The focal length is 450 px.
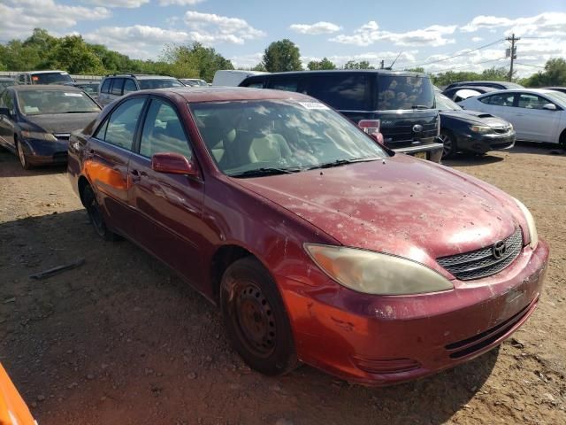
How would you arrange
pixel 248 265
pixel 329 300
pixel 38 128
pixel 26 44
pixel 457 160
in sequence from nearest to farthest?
1. pixel 329 300
2. pixel 248 265
3. pixel 38 128
4. pixel 457 160
5. pixel 26 44

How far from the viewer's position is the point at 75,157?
5.05 meters

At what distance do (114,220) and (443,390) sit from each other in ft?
10.4

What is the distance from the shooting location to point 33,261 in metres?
4.36

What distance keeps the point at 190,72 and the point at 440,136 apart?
47.6 meters

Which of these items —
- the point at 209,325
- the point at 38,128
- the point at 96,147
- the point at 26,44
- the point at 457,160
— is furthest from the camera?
the point at 26,44

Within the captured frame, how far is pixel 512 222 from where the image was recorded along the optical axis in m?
2.71

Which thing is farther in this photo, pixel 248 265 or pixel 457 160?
pixel 457 160

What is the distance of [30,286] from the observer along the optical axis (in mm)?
3834

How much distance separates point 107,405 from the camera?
245 cm

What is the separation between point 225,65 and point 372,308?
8279 centimetres

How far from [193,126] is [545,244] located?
2462 millimetres

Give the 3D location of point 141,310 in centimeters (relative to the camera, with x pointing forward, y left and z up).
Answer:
(345, 108, -74)

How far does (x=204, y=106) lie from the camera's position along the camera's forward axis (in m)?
3.38

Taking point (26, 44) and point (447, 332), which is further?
point (26, 44)

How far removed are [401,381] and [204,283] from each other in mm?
1447

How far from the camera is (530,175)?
828 cm

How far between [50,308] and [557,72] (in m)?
59.0

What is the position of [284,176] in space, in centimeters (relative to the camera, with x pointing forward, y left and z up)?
(297, -1, 23)

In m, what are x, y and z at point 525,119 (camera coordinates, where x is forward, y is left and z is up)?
(11.84, -6.32, 2.43)

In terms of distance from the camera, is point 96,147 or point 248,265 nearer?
point 248,265

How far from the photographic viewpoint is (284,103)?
374 cm

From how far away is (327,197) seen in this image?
2.63 meters
